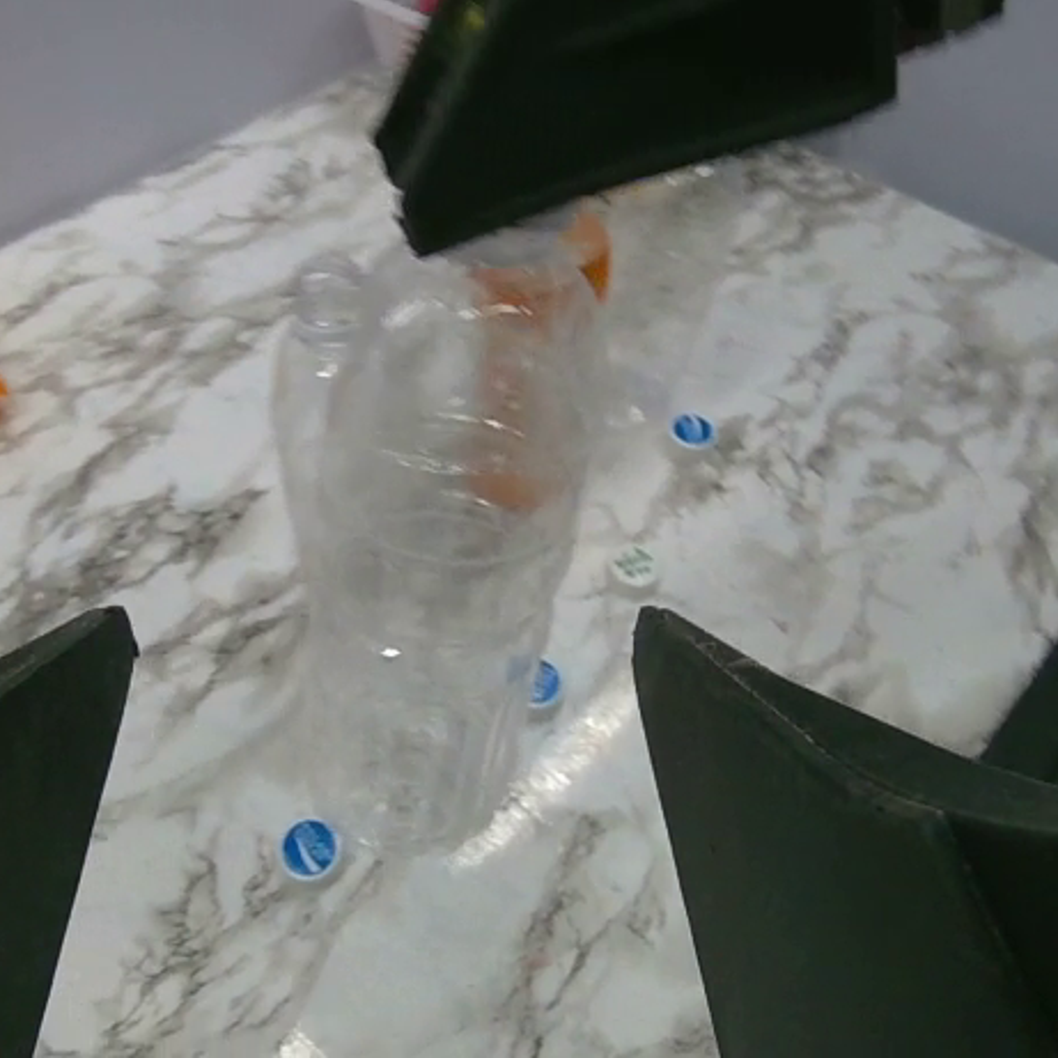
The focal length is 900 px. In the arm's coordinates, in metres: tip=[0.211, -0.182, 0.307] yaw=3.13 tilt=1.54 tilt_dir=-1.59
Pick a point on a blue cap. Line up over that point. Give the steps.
Blue cap: pixel (310, 850)
Going straight down, the gripper lands at: (407, 990)
Offset right in the picture ~ -0.043 m
Offset up in the picture ~ 0.055 m
Picture right, in the arm's axes = (cos(yaw), sin(yaw)) = (cos(3.13), sin(3.13)) = (-1.000, 0.012)
Picture up, in the arm's axes = (-sin(yaw), cos(yaw)) = (-0.012, -1.000)
Move = offset right * picture right + offset up * picture up = -0.043 * (-1.000, 0.012) + 0.055 * (-0.012, -1.000) = (0.042, -0.056) m
New position = tip + move = (0.211, -0.182) + (0.042, -0.056) = (0.253, -0.238) m
Length of the move = sqrt(0.042**2 + (-0.056)**2) = 0.070 m
Lined up to begin with (within 0.02 m)? 0.070 >= 0.02, so no
